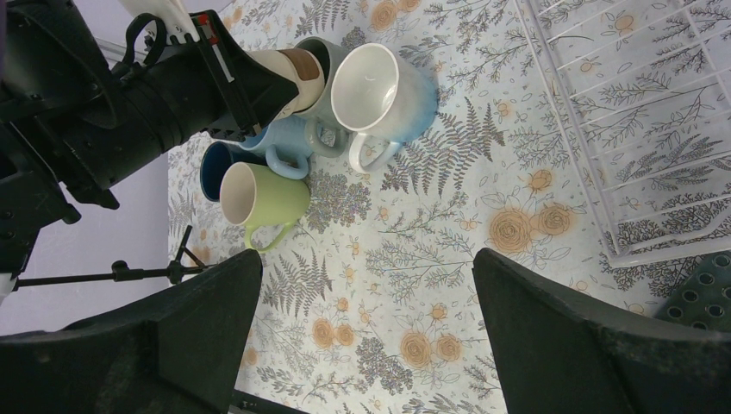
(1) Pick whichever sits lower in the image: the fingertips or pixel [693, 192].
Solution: the fingertips
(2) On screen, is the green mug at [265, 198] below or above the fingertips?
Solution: above
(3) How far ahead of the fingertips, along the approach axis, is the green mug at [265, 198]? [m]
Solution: 0.227
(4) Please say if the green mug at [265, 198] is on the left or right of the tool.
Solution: left
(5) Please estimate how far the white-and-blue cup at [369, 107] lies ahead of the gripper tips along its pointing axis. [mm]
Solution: 298
